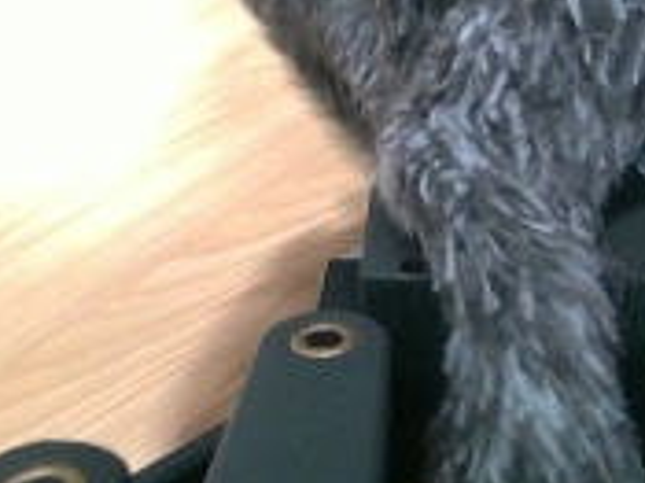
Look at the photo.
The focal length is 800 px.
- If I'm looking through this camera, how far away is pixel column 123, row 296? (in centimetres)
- Depth: 27.0 cm.
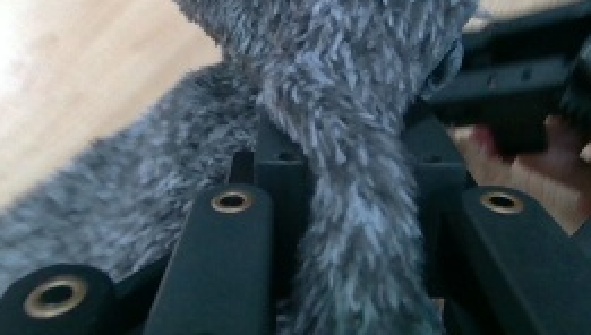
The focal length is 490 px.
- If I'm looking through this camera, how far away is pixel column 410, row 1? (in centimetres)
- Depth: 9.3 cm.
